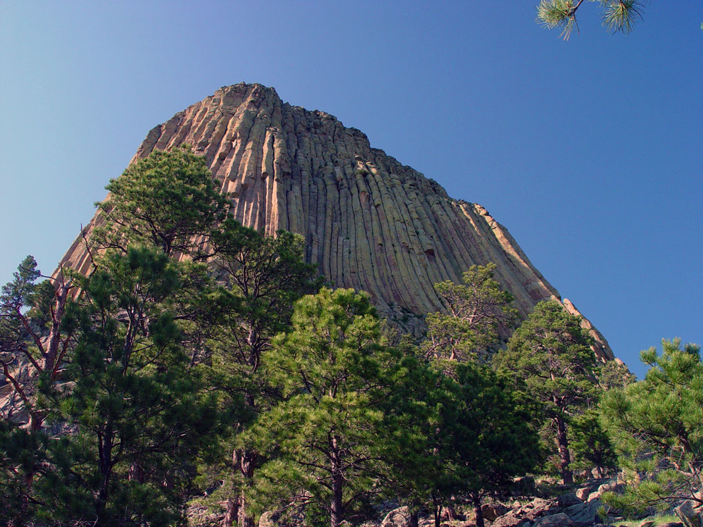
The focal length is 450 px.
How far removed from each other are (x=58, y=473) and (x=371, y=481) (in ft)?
19.2

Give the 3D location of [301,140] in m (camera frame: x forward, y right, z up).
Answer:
(67.69, -7.45, 18.28)

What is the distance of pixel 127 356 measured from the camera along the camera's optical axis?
9.55 meters

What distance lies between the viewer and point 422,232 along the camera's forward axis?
182 ft

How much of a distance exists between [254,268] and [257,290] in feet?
2.74

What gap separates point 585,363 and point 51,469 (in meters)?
23.5

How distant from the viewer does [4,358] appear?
84.8 ft

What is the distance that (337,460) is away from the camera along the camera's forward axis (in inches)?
400

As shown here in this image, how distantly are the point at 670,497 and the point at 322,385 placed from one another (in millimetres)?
6805

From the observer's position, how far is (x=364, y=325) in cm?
1055

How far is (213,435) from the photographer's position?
29.7ft

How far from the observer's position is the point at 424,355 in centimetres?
2289

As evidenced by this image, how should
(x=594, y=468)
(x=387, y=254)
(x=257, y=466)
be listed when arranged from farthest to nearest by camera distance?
(x=387, y=254) > (x=594, y=468) > (x=257, y=466)

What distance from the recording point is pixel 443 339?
74.0ft

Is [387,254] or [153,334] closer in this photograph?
[153,334]

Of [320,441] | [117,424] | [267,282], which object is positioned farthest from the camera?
[267,282]

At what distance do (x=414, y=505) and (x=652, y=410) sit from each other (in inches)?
259

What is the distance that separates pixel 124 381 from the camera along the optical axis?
333 inches

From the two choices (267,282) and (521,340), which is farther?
(521,340)

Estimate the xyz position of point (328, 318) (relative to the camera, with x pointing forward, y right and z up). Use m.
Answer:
(10.74, -0.54, -1.30)

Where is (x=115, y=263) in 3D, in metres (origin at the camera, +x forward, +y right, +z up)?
(10.09, -5.23, -0.01)

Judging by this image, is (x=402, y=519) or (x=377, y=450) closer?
(x=377, y=450)

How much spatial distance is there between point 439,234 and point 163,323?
2046 inches
